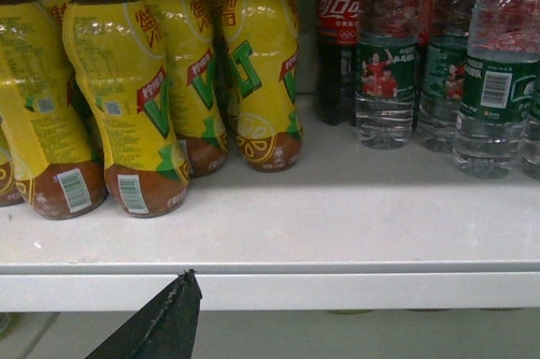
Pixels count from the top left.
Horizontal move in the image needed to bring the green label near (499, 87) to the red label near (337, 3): left.
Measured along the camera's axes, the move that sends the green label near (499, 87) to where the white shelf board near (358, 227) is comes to 12.4 centimeters left, 12.1 centimeters down and 1.7 centimeters back.
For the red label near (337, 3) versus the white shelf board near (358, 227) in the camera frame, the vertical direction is up.
